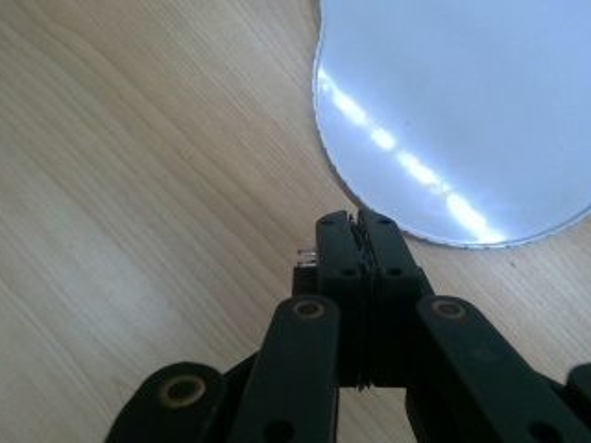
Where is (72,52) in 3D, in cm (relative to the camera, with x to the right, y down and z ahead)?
(-13.4, -10.2, 24.9)

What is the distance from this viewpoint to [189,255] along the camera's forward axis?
0.233m

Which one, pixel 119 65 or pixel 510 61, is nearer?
pixel 510 61

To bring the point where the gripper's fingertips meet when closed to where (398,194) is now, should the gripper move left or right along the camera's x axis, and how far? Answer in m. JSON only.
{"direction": "right", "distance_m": 0.037}

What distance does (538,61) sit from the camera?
19.6cm

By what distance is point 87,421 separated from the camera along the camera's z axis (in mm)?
240

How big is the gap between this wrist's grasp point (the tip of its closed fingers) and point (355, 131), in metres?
0.111

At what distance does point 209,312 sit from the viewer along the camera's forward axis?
0.230 metres

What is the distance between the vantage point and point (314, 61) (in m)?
0.209

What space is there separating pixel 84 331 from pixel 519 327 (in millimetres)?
244

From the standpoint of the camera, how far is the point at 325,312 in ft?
0.235

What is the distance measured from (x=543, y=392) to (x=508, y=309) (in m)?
0.174

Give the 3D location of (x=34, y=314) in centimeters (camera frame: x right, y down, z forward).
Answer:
(-15.6, 5.6, 24.9)

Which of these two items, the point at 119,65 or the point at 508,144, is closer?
the point at 508,144

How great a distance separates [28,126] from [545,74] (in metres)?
0.295

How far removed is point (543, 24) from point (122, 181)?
24.4 cm

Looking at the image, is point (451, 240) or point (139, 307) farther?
point (139, 307)

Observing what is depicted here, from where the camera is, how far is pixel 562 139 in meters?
0.193

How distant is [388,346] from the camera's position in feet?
0.263

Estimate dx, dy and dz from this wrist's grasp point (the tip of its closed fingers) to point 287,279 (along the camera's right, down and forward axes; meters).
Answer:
(-0.020, 0.026, 0.111)

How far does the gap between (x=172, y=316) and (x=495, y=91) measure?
214 mm

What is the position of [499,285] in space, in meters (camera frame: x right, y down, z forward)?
(0.107, 0.033, 0.203)

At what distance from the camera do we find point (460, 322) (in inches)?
2.62

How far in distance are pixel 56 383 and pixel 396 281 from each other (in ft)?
0.807

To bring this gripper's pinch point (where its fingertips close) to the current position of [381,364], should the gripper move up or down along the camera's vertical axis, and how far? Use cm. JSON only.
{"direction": "down", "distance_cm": 2.3}
